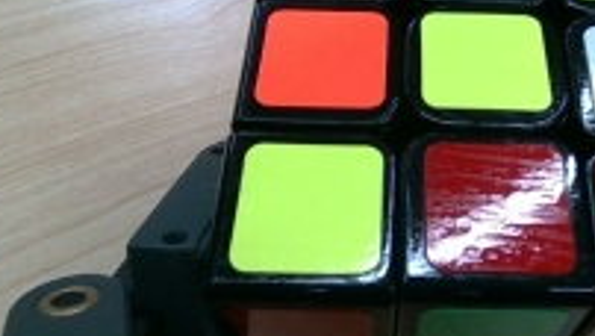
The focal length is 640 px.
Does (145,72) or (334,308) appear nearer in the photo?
(334,308)

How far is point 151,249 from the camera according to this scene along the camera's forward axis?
2.95 inches

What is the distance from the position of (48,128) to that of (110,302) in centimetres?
12.5

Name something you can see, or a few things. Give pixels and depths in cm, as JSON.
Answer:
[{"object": "scrambled puzzle cube", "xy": [490, 110], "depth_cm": 7.4}]

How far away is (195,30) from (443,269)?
0.157m

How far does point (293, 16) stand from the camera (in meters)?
0.083

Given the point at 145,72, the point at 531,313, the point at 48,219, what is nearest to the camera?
the point at 531,313

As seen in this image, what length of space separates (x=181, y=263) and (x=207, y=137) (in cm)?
10.9

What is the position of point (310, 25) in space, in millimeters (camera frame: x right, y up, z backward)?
(2, 18, -82)

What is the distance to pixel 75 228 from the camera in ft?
0.549

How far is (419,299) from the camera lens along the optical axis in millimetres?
65

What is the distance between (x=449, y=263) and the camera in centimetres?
6.5

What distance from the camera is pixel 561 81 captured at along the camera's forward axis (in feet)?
0.245

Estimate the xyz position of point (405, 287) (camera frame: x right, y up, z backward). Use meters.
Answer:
(0.011, -0.012, -0.065)

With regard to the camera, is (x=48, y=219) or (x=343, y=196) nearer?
(x=343, y=196)

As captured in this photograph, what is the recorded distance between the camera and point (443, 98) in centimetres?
7.5

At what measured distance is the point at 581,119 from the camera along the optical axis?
0.235 ft
